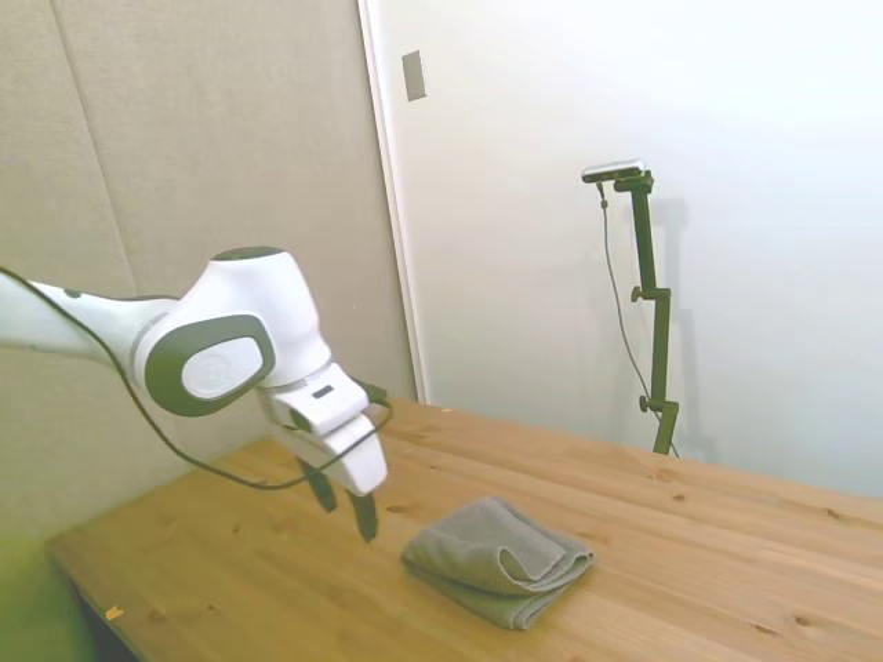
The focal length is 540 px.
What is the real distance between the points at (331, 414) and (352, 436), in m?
0.030
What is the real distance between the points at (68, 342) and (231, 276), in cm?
16.4
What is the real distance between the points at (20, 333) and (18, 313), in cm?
1.7
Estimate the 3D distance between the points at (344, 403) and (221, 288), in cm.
15.1
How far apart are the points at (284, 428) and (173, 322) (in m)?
0.219
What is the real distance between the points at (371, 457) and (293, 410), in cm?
8.8
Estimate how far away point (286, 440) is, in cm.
65.0
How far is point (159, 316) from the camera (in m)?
0.479
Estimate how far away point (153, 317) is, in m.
0.486
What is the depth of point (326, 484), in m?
0.657
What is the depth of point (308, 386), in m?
0.528
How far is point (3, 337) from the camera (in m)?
0.453
